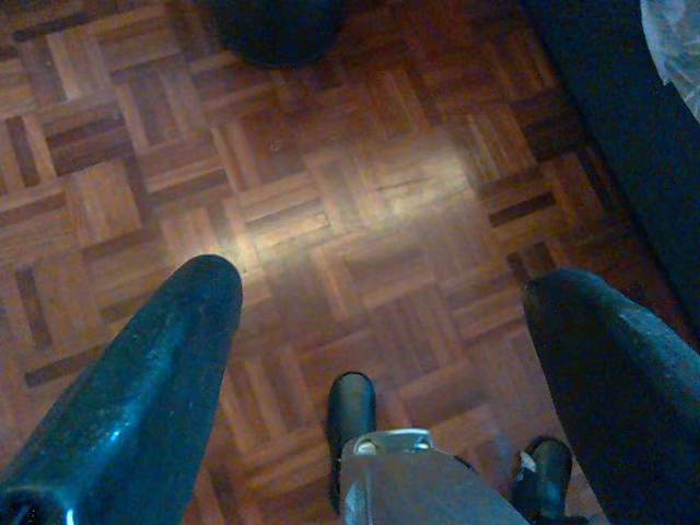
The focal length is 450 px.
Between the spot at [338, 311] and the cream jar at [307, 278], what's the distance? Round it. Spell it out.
not visible
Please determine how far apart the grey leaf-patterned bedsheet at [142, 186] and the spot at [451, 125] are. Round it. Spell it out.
grey leaf-patterned bedsheet not visible
